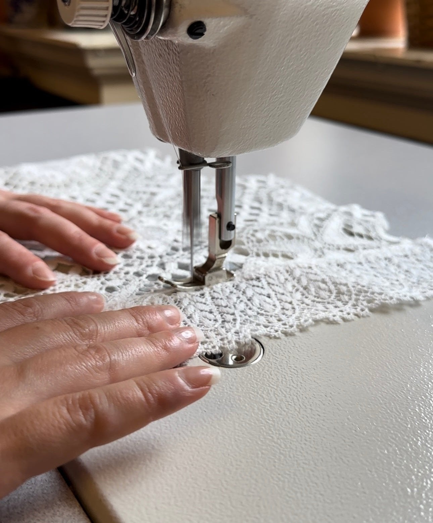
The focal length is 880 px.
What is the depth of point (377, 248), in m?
0.397
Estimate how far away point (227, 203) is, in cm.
34.8
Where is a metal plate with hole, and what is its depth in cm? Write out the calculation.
Location: (236, 356)
Edges: (203, 361), (263, 350)
Size in the image = sqrt((263 - 203)^2 + (361 - 350)^2) = 61 px
Actual size: about 2.2 cm
Distance from the camera = focal length * actual size / size in the image = 880 * 2.2 / 61 = 31.7 cm
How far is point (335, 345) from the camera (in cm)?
31.8
